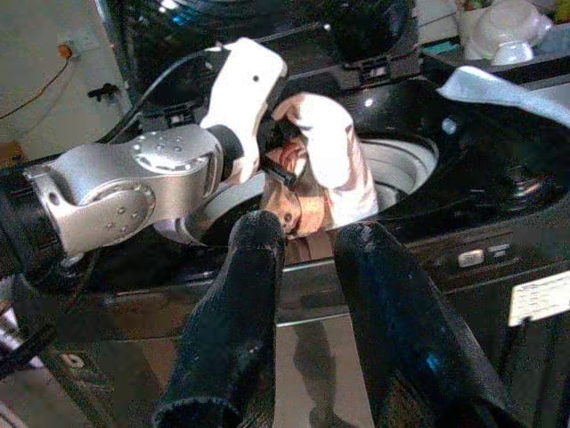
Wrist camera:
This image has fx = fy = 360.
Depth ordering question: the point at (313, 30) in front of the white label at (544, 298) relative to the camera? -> Nope
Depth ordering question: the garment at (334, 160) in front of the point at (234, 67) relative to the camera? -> Nope
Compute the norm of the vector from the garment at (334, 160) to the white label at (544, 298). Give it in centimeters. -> 20.8 cm
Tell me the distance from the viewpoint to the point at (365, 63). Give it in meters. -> 0.533 m
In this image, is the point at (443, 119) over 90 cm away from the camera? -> Nope
